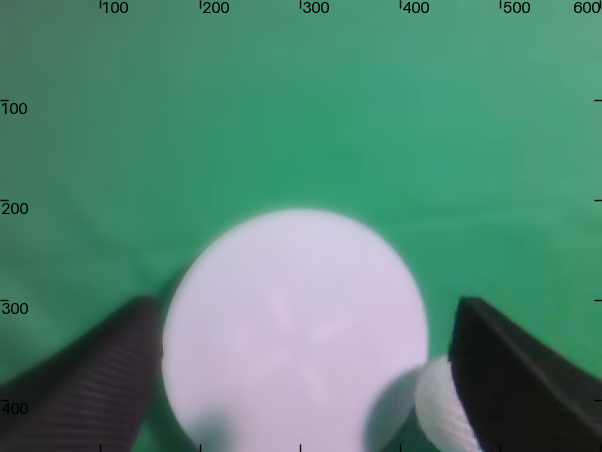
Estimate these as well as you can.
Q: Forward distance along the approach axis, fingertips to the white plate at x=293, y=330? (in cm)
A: 7.0 cm
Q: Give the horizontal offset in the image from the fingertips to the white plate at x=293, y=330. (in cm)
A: left by 0.6 cm
